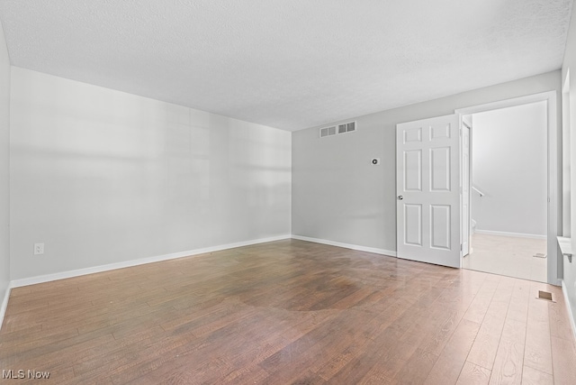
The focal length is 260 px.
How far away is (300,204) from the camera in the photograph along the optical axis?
19.2 ft

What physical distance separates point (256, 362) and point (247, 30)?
251cm

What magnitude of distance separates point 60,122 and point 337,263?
401cm

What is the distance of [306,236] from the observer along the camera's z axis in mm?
5711

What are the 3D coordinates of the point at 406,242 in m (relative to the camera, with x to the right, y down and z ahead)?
(1.85, 0.77, 4.10)

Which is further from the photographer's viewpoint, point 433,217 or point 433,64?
point 433,217

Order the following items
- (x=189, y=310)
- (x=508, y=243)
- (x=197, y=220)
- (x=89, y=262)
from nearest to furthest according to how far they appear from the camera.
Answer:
(x=189, y=310), (x=89, y=262), (x=197, y=220), (x=508, y=243)

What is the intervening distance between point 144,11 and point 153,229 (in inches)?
113

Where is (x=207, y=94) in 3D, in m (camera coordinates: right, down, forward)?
(-1.14, -1.39, 3.71)

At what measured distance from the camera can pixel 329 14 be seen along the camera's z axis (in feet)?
6.73

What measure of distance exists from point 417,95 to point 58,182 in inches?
188

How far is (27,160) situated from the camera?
2945 mm

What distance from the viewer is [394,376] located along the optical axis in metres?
1.48

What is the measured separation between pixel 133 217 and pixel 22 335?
1963 millimetres

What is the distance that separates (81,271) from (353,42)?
13.3 feet

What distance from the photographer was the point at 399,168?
419 cm

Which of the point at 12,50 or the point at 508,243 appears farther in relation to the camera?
the point at 508,243

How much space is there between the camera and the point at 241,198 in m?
5.09

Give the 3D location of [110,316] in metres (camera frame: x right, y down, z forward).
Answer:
(-1.50, 1.04, 2.22)

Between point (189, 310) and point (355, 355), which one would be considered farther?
point (189, 310)

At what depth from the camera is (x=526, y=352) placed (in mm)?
1712

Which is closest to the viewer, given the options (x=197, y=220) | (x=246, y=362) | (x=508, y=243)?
(x=246, y=362)

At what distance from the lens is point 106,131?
11.5 ft
